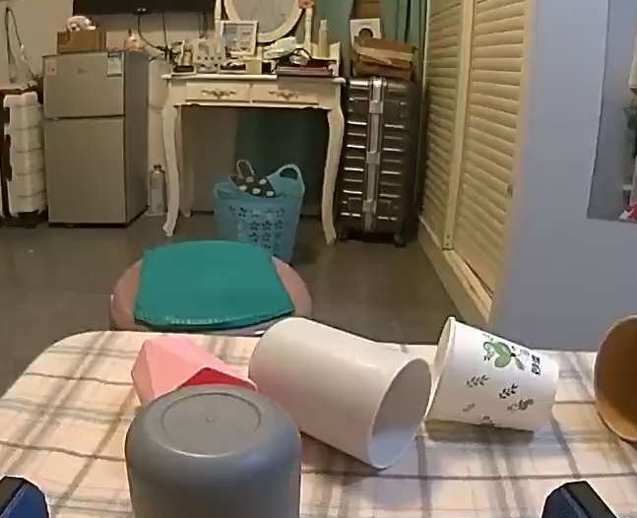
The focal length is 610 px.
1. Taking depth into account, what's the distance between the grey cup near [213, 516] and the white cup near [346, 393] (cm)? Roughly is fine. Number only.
15
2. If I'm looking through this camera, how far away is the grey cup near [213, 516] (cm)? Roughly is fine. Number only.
20
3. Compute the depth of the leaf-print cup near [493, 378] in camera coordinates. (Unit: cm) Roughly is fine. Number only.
38
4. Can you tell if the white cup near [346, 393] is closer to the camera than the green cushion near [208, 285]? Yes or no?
yes
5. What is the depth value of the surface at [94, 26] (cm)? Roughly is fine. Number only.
274
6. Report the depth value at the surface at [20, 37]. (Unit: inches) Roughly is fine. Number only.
111
